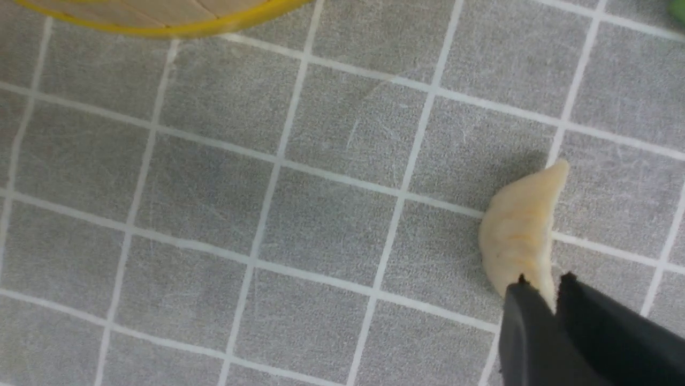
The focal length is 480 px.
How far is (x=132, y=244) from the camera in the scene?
188mm

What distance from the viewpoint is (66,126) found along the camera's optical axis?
185mm

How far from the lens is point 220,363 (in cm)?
19.0

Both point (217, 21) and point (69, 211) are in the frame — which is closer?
point (217, 21)

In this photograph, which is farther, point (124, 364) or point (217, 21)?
point (124, 364)

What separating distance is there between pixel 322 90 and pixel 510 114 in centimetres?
6.8

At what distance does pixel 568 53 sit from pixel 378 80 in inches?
2.65

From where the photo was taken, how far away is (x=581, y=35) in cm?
17.1

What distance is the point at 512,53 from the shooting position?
0.17m

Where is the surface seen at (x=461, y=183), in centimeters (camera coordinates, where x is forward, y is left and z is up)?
(17.8, -4.0, 0.7)

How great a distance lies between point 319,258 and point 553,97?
10.3 cm

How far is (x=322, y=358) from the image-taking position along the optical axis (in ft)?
0.62

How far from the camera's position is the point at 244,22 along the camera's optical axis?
173 mm

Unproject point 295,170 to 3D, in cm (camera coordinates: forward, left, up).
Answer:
(18.1, 2.2, 1.2)

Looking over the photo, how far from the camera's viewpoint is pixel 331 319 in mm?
186

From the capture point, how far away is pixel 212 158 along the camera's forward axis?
0.601ft

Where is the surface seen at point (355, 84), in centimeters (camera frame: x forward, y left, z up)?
(17.7, -0.1, 4.3)

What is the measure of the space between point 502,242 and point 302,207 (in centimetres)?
7.3

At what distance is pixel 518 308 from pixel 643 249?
107mm

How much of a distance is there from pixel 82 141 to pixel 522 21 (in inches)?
6.62
